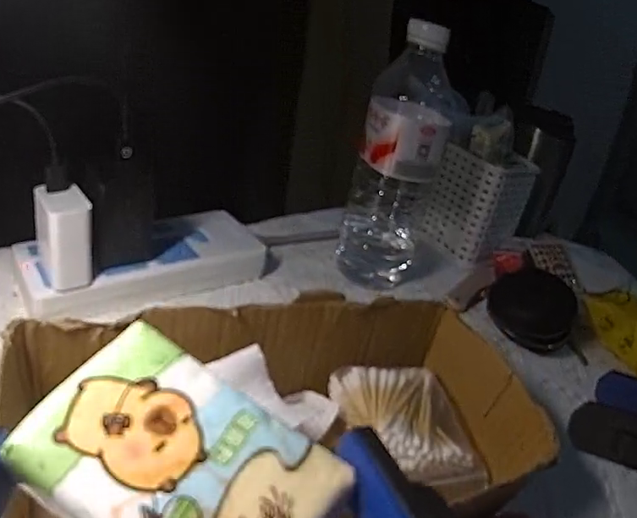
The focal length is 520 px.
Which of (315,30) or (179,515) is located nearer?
(179,515)

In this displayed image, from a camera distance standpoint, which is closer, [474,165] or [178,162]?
[474,165]

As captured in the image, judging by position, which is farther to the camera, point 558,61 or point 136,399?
point 558,61

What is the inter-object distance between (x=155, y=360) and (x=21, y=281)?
0.260 m

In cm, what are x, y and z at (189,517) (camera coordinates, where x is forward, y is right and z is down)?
(8.5, -2.2, 4.8)

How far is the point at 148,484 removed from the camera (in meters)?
0.087

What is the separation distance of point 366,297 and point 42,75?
522 millimetres

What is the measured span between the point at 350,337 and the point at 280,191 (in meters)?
0.851

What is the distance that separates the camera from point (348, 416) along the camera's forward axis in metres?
0.281

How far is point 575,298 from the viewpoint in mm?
430

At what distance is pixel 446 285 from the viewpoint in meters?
0.485

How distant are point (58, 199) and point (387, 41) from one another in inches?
37.80

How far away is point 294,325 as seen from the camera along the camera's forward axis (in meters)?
0.278

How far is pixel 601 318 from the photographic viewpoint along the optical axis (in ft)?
1.495

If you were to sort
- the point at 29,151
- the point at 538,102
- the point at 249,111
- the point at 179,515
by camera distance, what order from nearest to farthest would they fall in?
the point at 179,515 < the point at 29,151 < the point at 249,111 < the point at 538,102

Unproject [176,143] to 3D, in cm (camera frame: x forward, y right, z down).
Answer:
(85.3, -23.6, -20.1)

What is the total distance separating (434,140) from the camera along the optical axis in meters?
0.382

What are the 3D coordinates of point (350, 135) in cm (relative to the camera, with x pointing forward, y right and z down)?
(111.1, 7.8, -26.7)

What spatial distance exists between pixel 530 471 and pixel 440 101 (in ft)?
0.872

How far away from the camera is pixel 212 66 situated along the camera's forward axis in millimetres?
834

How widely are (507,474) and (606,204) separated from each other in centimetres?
201.5

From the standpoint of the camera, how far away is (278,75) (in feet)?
3.237

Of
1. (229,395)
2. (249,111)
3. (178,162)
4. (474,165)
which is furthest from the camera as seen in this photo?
(249,111)
